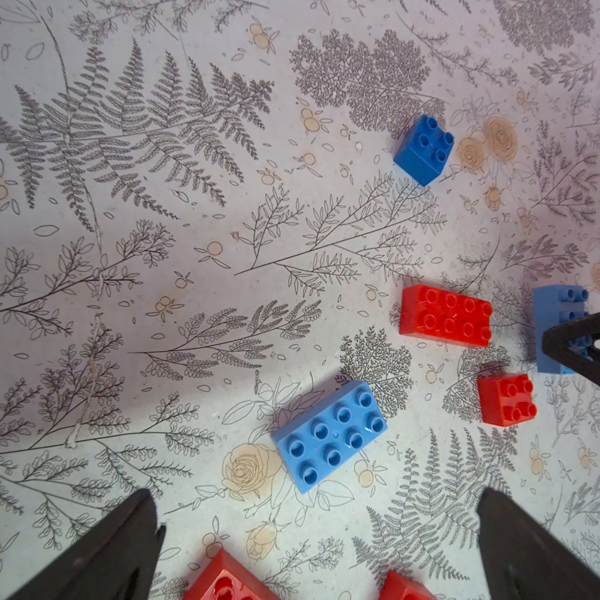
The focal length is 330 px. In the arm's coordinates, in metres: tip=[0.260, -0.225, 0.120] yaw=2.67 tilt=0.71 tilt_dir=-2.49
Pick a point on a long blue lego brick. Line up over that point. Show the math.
Long blue lego brick: at (340, 426)
Going straight down, the gripper lands at: (257, 431)
Error right in the image: about 0.045 m
Error up in the image: about 0.004 m
Image right, in the arm's axes = (cos(yaw), sin(yaw)) = (cos(2.67), sin(2.67)) = (-0.891, 0.454)
Image up, in the arm's axes = (-sin(yaw), cos(yaw)) = (-0.454, -0.891)
Move = error right * image right + error up * image up = 0.045 * (-0.891, 0.454) + 0.004 * (-0.454, -0.891) = (-0.042, 0.017) m
Goal = tip + move = (0.260, -0.225) + (-0.042, 0.017) = (0.218, -0.208) m
Distance to move = sqrt((-0.042)^2 + 0.017^2) = 0.045 m
Already lined up (within 0.02 m)? 0.045 >= 0.02, so no
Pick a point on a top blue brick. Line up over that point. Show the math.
Top blue brick: at (423, 153)
Going straight down, the gripper lands at: (257, 431)
Error right in the image: about 0.111 m
Error up in the image: about 0.179 m
Image right, in the arm's axes = (cos(yaw), sin(yaw)) = (cos(2.67), sin(2.67)) = (-0.891, 0.454)
Image up, in the arm's axes = (-sin(yaw), cos(yaw)) = (-0.454, -0.891)
Move = error right * image right + error up * image up = 0.111 * (-0.891, 0.454) + 0.179 * (-0.454, -0.891) = (-0.180, -0.109) m
Goal = tip + move = (0.260, -0.225) + (-0.180, -0.109) = (0.080, -0.334) m
Distance to move = sqrt((-0.180)^2 + (-0.109)^2) = 0.210 m
Already lined up (within 0.02 m)? 0.210 >= 0.02, so no
